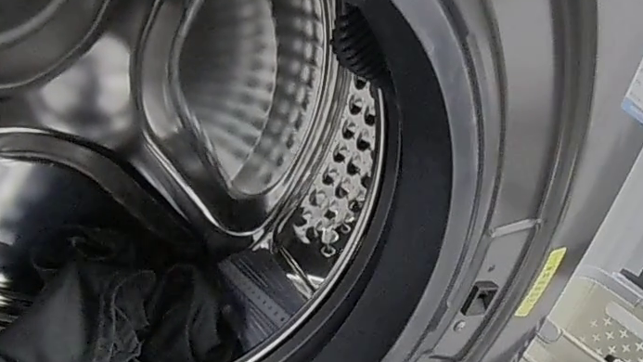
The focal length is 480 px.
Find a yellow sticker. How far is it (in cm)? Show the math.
Position in the image: (557, 256)
Endpoints: (520, 318), (562, 247)
Size in pixels = √((562 − 520)² + (318 − 247)²) = 82 px
Actual size ≈ 5.5 cm
Distance = focal length × actual size ÷ size in pixels = 480 × 5.5 ÷ 82 = 32.2 cm
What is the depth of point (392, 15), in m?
0.159
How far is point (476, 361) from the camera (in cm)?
31.3
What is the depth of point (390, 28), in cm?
17.0
